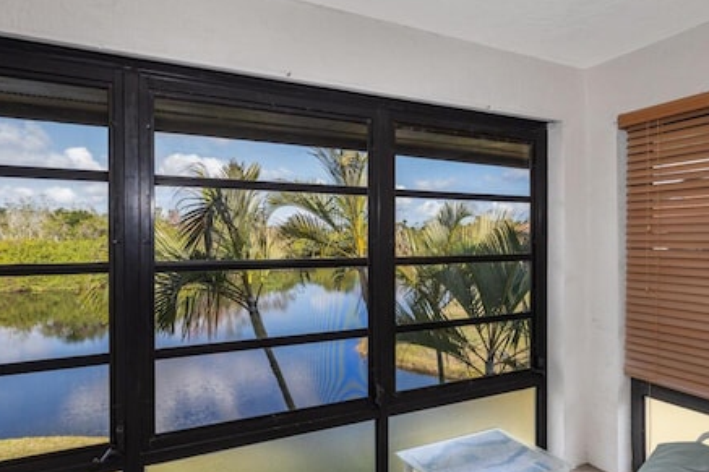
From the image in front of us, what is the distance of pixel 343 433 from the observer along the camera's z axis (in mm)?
2509

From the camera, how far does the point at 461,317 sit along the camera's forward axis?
9.30 ft

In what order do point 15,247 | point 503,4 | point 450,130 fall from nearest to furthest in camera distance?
point 15,247 < point 503,4 < point 450,130

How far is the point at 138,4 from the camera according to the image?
2.02 meters

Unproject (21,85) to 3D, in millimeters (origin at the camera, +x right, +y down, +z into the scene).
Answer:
(-1227, -555, 1958)

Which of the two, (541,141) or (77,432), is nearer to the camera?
(77,432)

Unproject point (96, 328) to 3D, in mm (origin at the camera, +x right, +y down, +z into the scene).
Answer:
(-1015, 367, 2038)

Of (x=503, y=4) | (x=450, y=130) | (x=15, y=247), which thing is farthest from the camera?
(x=450, y=130)

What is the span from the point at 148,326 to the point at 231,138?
875 mm

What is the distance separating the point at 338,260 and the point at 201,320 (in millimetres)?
691

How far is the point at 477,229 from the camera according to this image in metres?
2.90

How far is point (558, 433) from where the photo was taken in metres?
3.01

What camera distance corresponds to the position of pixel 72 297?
78.9 inches

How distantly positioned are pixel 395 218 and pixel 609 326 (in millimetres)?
1436

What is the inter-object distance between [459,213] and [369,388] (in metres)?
1.08

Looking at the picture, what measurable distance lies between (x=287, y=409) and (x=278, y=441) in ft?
0.51

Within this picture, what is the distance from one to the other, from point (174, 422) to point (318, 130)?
57.3 inches

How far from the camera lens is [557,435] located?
3014 millimetres

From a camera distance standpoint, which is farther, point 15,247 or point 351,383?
point 351,383

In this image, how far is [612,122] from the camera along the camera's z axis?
2.91 meters

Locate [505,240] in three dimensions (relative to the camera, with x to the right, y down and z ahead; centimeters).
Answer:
(89, 3, 298)

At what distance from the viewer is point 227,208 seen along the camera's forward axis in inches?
89.7
